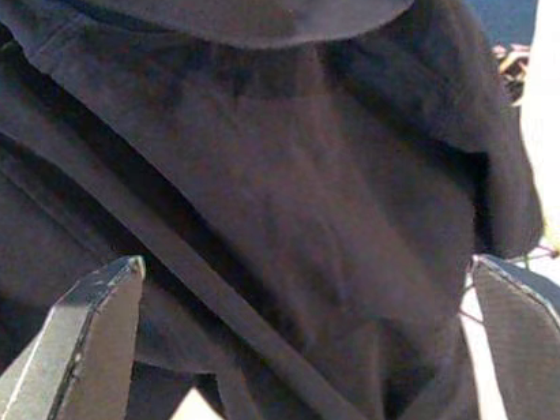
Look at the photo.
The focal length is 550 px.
1. Is point 52,64 nearer the camera than point 480,162 is?
yes
2. how far away is point 382,130 from the camera in this shot
about 31.9cm
3. From where this photo was taken, how far away is point 0,267?
about 21.4cm
4. Depth to point 515,306, please.
about 9.5cm
5. I'm checking: point 116,307 further than 20cm from the camera?
no
6. What's the camera's distance to point 94,326?
about 8.2cm
